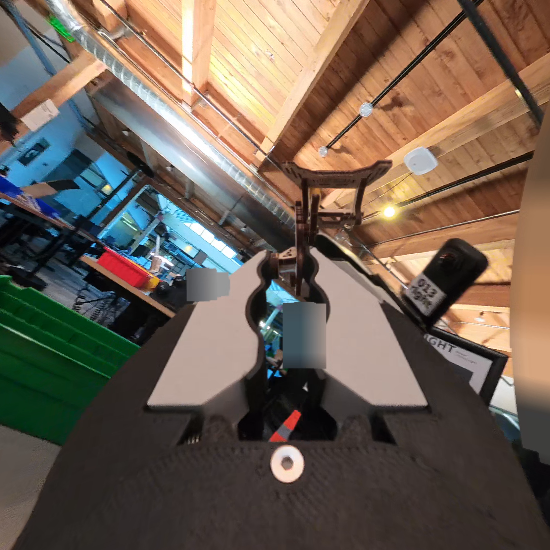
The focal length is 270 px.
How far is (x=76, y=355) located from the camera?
520mm

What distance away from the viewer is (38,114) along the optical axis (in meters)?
3.604

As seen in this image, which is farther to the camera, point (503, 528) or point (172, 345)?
point (172, 345)

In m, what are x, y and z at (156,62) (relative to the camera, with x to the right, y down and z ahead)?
(-1.659, -3.034, 3.953)

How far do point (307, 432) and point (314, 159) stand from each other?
3.436 meters

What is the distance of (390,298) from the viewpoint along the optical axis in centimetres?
22.2

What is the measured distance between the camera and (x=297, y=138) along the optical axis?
12.181 feet

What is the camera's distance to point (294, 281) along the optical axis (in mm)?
154

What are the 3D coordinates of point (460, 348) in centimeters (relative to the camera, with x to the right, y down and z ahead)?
(46.9, 18.4, 64.0)

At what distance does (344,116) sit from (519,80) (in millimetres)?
1799

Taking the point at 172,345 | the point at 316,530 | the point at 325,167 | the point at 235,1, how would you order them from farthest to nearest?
the point at 325,167 → the point at 235,1 → the point at 172,345 → the point at 316,530

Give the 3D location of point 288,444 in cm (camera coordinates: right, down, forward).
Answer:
(0.3, 3.3, 5.1)

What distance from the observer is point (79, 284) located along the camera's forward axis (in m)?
4.653

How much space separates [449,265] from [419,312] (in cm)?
5.6

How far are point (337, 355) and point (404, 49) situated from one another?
2975mm

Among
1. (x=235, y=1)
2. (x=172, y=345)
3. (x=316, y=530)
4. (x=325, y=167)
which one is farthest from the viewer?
(x=325, y=167)

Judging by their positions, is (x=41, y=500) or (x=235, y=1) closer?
(x=41, y=500)

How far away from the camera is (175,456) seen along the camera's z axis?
0.051 m

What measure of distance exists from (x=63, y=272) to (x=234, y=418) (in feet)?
19.179

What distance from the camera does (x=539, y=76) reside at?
159.1 cm

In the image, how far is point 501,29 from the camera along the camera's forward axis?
172.2 cm

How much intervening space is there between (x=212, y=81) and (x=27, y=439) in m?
4.571
